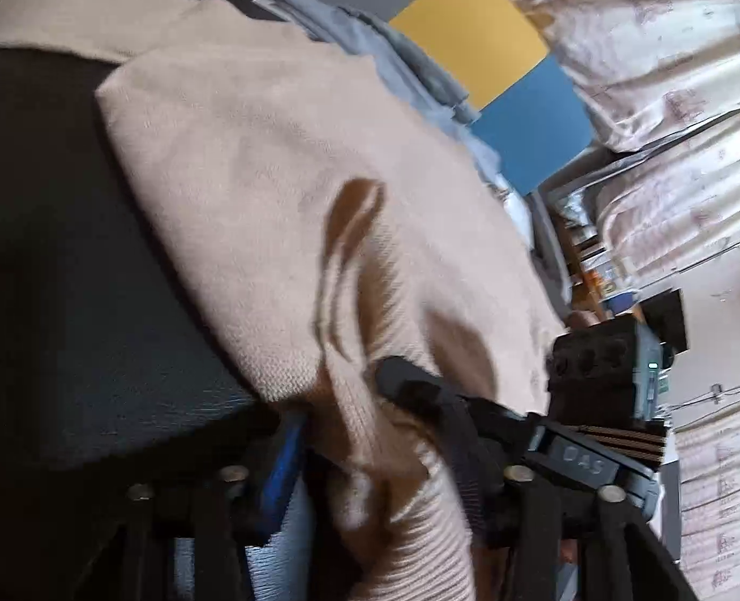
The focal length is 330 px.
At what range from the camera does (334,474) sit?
12.6 centimetres

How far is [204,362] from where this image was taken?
4.26 inches

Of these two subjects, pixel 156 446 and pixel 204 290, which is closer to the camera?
pixel 156 446

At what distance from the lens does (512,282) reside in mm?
368

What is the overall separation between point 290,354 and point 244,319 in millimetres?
23

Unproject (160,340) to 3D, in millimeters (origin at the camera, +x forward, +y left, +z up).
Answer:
(99, 74, -13)

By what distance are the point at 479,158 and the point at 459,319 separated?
2.258ft

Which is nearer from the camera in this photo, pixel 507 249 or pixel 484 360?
pixel 484 360

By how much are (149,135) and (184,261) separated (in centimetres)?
6.9

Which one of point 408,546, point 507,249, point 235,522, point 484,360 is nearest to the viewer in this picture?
point 235,522

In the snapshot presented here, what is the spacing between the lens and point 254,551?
90 millimetres

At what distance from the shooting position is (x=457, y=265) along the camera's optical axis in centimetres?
27.1

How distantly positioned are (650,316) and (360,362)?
2756mm

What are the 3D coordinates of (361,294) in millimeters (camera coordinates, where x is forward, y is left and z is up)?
(168, 4, 3)

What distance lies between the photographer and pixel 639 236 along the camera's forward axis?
1.31m

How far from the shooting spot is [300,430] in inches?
4.13

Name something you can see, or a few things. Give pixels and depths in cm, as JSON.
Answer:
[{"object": "beige knit sweater", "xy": [287, 177], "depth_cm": 16.8}, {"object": "light blue garment", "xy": [383, 49], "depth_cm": 59.5}]

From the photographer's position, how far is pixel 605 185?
113.0 cm
